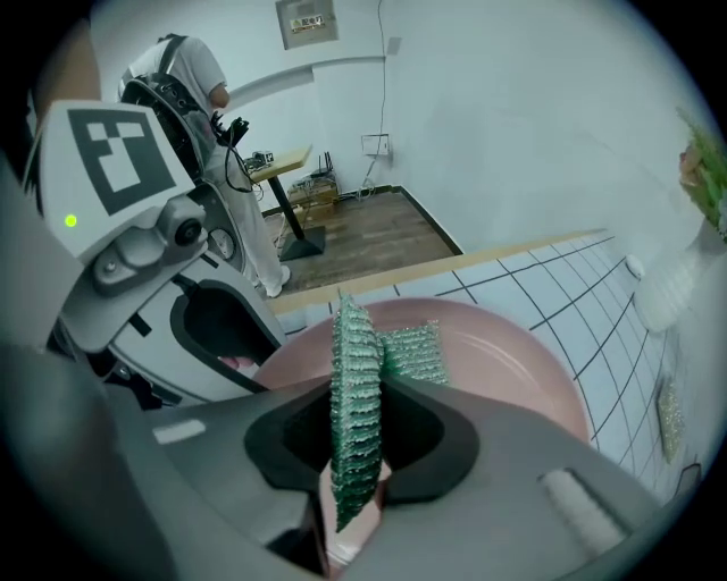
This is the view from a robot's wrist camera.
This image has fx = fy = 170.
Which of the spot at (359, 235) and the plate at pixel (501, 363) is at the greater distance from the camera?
the spot at (359, 235)
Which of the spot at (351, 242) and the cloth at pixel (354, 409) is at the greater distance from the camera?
the spot at (351, 242)
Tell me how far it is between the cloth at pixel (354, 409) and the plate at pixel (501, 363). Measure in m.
0.112 m
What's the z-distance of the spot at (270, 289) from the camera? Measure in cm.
109.3 cm
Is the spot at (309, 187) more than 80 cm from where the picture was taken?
yes
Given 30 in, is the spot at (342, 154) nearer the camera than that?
no
